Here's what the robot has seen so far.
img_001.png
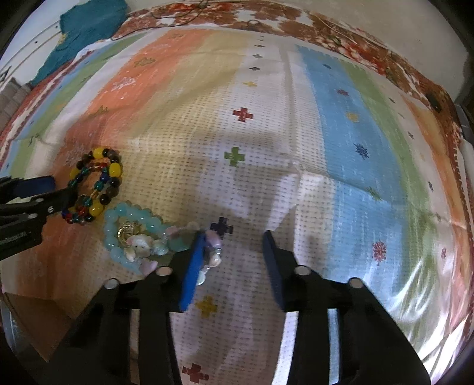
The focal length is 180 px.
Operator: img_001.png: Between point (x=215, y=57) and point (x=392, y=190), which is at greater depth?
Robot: Point (x=215, y=57) is further.
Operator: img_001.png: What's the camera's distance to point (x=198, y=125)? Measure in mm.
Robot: 159 mm from the camera.
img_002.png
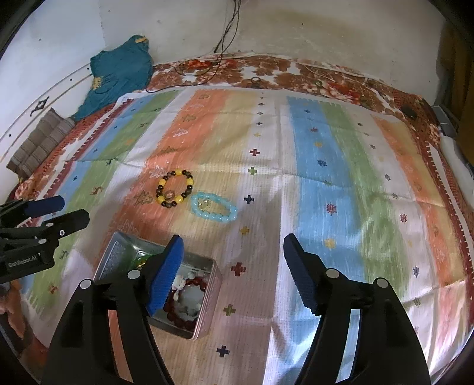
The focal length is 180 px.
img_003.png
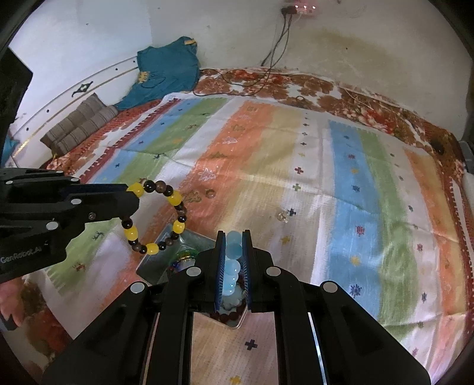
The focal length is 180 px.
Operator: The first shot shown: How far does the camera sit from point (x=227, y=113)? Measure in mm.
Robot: 169 mm or so.
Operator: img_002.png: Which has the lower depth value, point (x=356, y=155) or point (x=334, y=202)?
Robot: I'd say point (x=334, y=202).
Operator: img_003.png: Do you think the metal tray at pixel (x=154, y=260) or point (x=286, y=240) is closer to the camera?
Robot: It's the metal tray at pixel (x=154, y=260).
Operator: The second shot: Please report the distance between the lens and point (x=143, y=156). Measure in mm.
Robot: I'd say 372 mm.
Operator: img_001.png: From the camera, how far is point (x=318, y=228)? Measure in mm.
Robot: Maybe 125 mm.
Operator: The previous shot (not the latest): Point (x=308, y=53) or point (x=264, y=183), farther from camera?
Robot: Point (x=308, y=53) is more distant.
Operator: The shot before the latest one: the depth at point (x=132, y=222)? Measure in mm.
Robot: It's roughly 271 mm from the lens.
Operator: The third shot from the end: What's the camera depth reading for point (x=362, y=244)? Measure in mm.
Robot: Approximately 122 mm.
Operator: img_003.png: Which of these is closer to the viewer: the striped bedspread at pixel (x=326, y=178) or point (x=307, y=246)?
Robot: Should be point (x=307, y=246).
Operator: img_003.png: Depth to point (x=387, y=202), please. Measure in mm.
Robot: Somewhere near 315 mm.
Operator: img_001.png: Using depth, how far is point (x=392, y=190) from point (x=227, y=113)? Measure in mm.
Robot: About 201 mm apart.
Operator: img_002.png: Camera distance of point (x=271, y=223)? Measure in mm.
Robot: It's 265 mm away.
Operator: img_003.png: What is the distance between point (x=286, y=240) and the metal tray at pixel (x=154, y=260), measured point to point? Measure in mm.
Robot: ~203 mm
